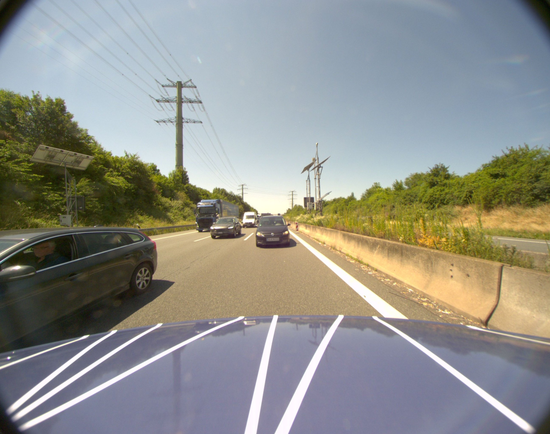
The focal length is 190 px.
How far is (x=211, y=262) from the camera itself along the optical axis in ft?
24.0

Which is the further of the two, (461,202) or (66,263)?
(461,202)

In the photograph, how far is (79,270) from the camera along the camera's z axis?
9.36ft

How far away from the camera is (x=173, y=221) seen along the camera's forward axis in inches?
1219

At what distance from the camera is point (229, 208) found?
29351mm

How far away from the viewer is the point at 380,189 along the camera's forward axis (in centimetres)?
6791

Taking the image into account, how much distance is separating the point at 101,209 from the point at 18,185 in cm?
595

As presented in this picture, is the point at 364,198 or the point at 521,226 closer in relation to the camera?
the point at 521,226

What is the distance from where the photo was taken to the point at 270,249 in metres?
9.84

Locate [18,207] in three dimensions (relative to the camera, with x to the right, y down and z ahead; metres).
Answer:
(-18.11, -0.81, 13.61)

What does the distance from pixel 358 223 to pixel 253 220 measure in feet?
73.9

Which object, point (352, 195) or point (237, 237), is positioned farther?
point (352, 195)

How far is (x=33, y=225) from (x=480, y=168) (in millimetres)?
49743

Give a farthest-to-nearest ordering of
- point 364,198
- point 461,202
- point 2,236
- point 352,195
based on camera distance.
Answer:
point 352,195 > point 364,198 > point 461,202 > point 2,236

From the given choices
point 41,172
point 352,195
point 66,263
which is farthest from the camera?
point 352,195

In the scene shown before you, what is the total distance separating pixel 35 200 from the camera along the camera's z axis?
49.0 feet

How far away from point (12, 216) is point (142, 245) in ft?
56.4

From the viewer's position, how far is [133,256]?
387 cm

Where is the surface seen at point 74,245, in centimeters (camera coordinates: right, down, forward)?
(-301, 40, 289)

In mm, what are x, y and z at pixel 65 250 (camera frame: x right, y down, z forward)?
(-3042, 452, 2789)

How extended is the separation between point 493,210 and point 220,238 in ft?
105

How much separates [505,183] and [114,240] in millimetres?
36297

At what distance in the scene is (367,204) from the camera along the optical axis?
51.7 m
